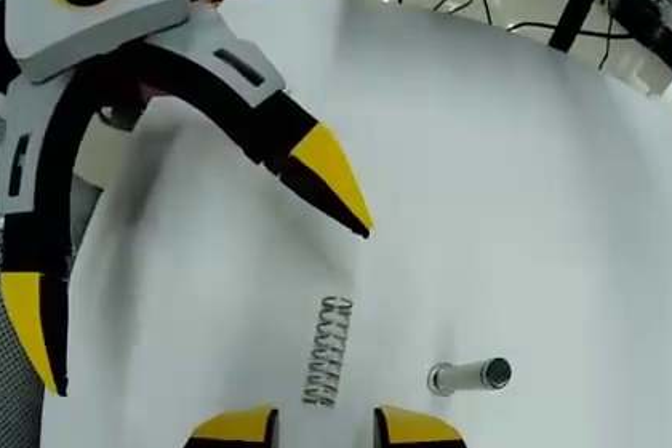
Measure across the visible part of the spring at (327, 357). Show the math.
True size ≈ 5.4 cm
Edges: (319, 403), (338, 296)
Size in the image = √((338 - 319)² + (403 - 296)²) = 109 px
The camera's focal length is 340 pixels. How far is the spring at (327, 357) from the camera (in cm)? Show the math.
Depth = focal length × true size / size in the image = 340 × 5.4 / 109 = 16.8 cm
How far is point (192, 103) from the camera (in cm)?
13.4
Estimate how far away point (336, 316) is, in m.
0.16
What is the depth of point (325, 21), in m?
0.27
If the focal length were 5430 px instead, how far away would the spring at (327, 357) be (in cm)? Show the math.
Depth = focal length × true size / size in the image = 5430 × 5.4 / 109 = 269.0 cm
